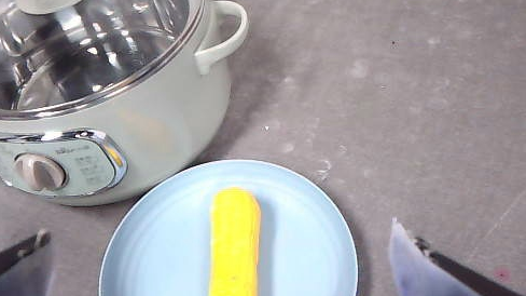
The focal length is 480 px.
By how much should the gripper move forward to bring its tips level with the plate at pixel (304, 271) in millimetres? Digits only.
203
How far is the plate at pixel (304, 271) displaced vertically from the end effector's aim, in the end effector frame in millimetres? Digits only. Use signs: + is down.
152
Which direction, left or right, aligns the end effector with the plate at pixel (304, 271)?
right
